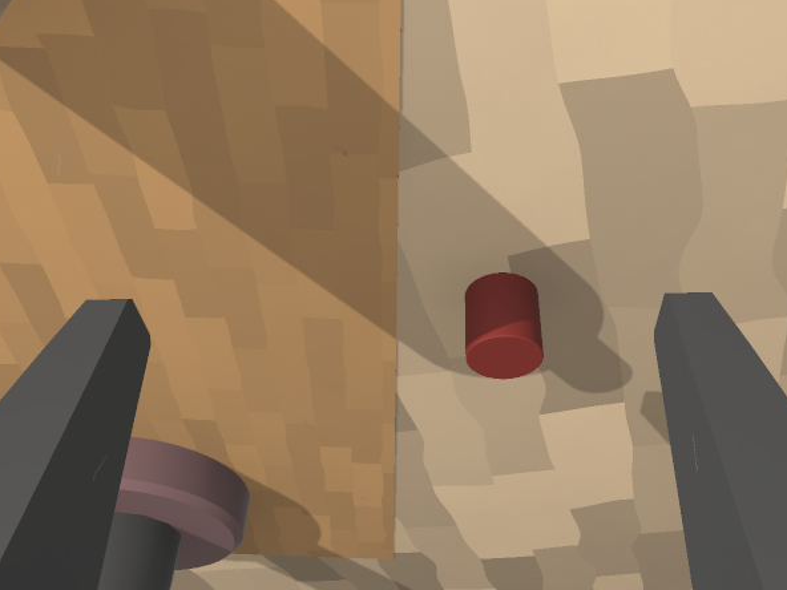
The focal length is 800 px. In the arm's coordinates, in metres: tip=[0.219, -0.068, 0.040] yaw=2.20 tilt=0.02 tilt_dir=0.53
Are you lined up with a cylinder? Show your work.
Cylinder: at (503, 326)
Going straight down, the gripper lands at: (412, 32)
Gap right in the picture ≈ 0.021 m
Gap up in the picture ≈ -0.078 m
Picture right, in the arm's axes = (cos(yaw), sin(yaw)) = (cos(2.20), sin(2.20)) = (-0.589, 0.808)
Picture up, in the arm's axes = (-sin(yaw), cos(yaw)) = (-0.808, -0.589)
Move = gap right · picture right + gap up · picture up = 0.021 · (-0.589, 0.808) + (-0.078) · (-0.808, -0.589) = (0.051, 0.063) m
Target = tip + move = (0.219, -0.068) + (0.051, 0.063) = (0.270, -0.005) m
Length of the move = √(0.051² + 0.063²) = 0.081 m
Lined up (within 0.02 m)? 0.081 ≥ 0.02, so no
